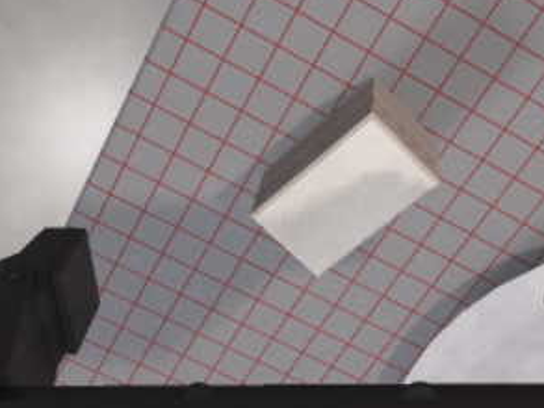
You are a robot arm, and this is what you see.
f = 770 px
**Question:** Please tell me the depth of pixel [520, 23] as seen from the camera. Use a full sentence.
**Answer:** Pixel [520, 23] is at a depth of 10.0 in.

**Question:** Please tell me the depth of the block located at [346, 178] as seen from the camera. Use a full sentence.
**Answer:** The block located at [346, 178] is at a depth of 9.9 in.

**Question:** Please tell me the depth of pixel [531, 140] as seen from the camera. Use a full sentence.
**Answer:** Pixel [531, 140] is at a depth of 10.8 in.

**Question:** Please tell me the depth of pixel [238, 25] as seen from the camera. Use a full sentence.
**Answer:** Pixel [238, 25] is at a depth of 10.6 in.

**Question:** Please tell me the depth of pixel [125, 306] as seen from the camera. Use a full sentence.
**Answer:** Pixel [125, 306] is at a depth of 13.1 in.

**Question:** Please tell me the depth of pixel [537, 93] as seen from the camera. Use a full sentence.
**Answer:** Pixel [537, 93] is at a depth of 10.4 in.

